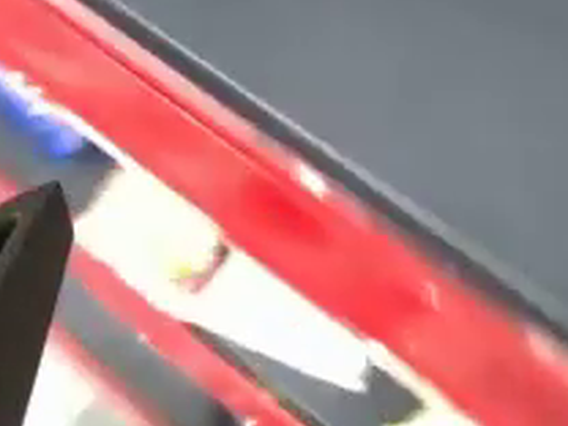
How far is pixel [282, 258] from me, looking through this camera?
0.269 m
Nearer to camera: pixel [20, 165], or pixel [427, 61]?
Pixel [427, 61]
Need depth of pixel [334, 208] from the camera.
0.249 m
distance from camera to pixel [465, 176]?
0.245 m
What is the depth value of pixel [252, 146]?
0.260 m
